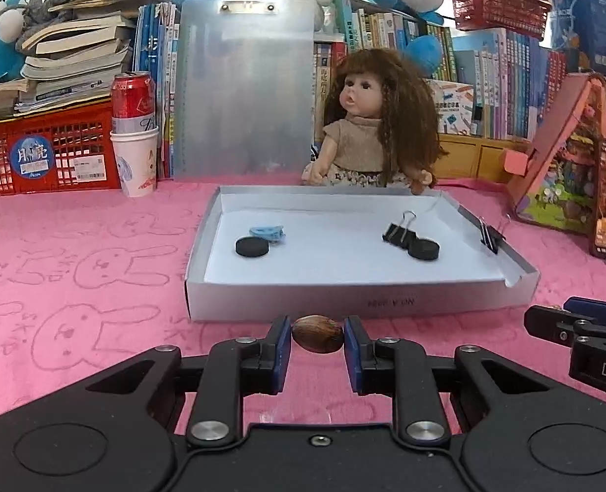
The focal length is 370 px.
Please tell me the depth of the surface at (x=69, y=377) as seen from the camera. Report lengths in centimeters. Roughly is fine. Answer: 20
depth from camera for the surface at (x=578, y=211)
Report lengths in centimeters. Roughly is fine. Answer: 44
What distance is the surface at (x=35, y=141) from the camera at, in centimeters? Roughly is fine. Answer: 49
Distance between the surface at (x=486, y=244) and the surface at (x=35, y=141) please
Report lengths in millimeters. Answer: 699
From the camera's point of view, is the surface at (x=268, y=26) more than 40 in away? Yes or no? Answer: No
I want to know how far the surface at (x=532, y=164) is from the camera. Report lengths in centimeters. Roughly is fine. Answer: 47
